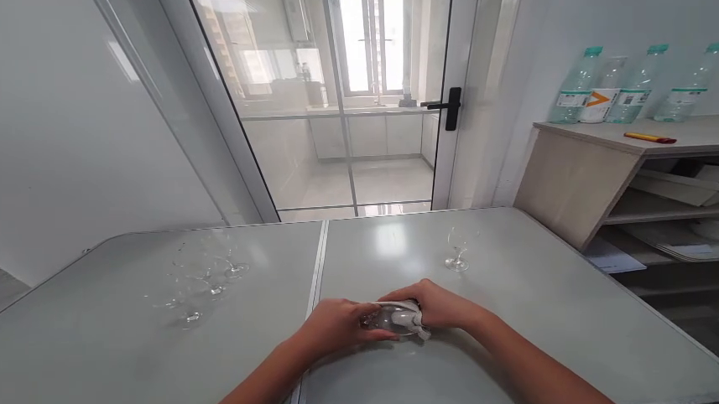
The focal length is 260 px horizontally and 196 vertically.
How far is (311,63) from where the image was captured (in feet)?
7.59

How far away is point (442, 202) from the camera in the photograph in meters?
1.12

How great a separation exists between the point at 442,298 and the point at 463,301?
3.3cm

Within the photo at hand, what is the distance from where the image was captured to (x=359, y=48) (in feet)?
8.76

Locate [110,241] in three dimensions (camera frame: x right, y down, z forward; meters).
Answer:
(-0.713, 0.152, 0.823)

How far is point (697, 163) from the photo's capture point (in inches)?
23.30

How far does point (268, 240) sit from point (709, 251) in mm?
1669

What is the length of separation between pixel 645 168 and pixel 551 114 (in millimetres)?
344

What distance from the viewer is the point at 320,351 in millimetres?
350

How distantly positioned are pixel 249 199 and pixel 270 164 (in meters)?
0.88

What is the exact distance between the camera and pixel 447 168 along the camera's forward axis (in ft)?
3.24

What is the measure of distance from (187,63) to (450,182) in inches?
38.43

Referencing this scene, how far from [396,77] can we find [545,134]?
2664 mm

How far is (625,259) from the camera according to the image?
0.68m

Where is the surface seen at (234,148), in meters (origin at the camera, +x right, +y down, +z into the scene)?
(-0.421, -0.245, 0.936)

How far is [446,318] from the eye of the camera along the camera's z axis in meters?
0.37

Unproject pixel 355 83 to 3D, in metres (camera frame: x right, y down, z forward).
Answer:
(-0.033, -1.781, 2.960)

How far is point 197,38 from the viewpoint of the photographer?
0.73 meters
